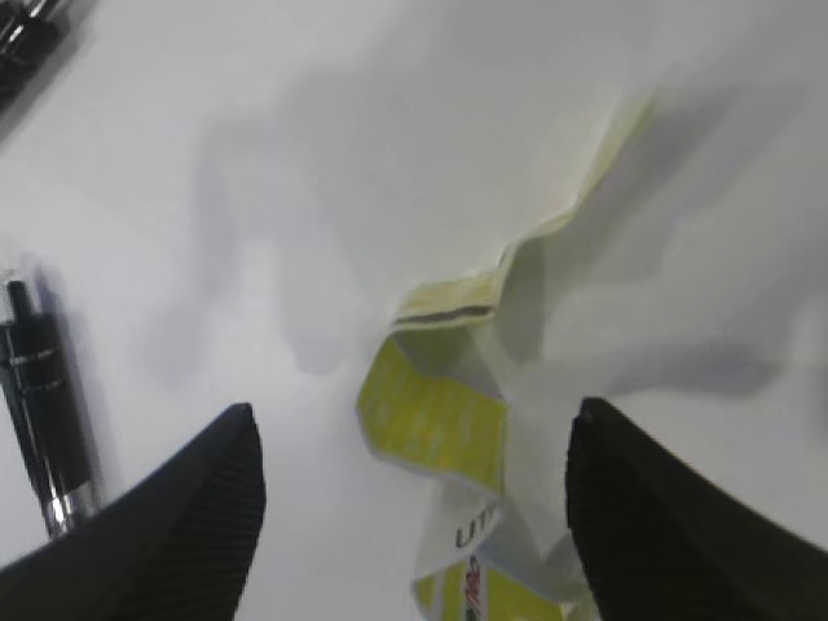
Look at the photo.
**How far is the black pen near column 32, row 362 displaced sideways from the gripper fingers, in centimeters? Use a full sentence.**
I need to move sideways to line up with the black pen near column 32, row 362, and the move is 8.7 centimeters to the left.

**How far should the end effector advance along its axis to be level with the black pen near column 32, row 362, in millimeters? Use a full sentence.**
Ignoring sideways offset, the black pen near column 32, row 362 is ahead of the fingertips along the gripper's pointing direction by 30 millimeters.

